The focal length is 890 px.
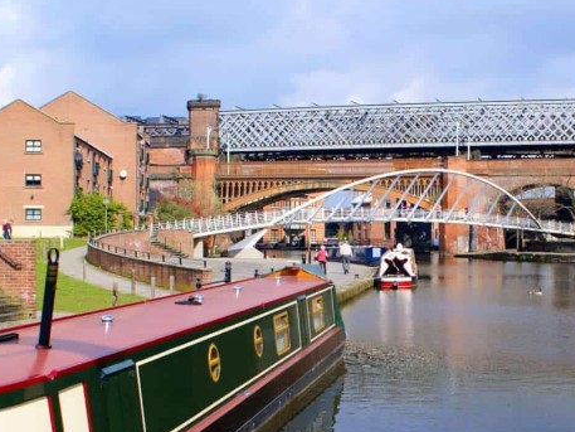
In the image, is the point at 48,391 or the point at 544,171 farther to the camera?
the point at 544,171

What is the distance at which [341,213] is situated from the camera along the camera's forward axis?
174ft

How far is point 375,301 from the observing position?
936 inches

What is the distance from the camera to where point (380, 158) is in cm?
7760

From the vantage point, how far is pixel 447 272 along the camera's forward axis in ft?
126

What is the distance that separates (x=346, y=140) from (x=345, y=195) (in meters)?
7.61

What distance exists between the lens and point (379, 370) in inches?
513

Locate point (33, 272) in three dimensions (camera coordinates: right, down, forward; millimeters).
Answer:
(-4340, 967, 15834)

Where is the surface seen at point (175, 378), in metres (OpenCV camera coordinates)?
(-0.88, 1.28, 7.20)

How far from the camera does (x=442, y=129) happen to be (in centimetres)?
7593

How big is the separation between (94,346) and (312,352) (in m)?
5.67

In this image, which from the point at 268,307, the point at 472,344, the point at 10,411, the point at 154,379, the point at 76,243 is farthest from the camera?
the point at 76,243

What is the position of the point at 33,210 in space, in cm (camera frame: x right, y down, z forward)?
(-1314, -28, 4784)

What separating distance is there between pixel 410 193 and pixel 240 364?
59346 mm

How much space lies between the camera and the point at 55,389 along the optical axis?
5.42m

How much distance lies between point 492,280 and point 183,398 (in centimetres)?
2719

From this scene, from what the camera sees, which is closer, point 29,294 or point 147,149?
point 29,294

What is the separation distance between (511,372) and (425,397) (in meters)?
2.22

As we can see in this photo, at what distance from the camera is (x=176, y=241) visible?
138ft

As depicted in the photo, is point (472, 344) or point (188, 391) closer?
point (188, 391)

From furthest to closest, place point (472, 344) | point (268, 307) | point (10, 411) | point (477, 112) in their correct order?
point (477, 112) → point (472, 344) → point (268, 307) → point (10, 411)

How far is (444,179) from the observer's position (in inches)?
2526

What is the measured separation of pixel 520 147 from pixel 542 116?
342 cm
